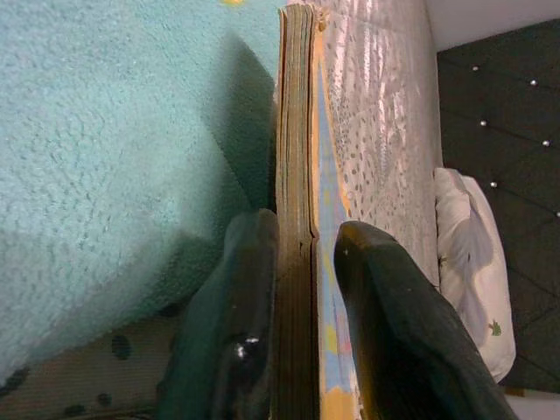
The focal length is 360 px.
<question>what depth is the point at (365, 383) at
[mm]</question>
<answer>74</answer>
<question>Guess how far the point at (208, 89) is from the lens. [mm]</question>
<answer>121</answer>
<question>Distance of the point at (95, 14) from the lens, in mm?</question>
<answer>81</answer>
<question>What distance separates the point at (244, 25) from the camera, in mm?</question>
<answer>149</answer>
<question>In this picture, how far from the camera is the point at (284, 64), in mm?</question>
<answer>131</answer>
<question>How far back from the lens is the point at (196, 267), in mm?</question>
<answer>107</answer>
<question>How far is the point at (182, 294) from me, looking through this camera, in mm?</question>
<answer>102</answer>
